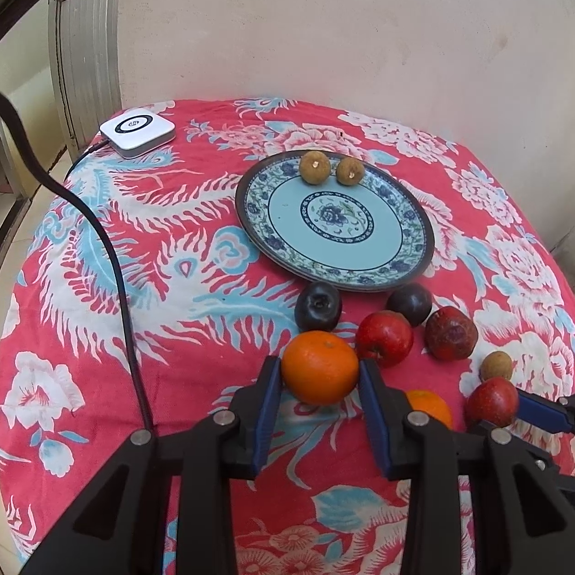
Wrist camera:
The true width of the orange located at (320, 367) is 3.2 cm.
The distance separating the orange located at (320, 367) and the blue-patterned plate located at (366, 236) is roughly 11.9 cm.
Checking the red fruit located at (384, 338) against the blue-patterned plate located at (366, 236), the farther from the camera turns out to be the blue-patterned plate.
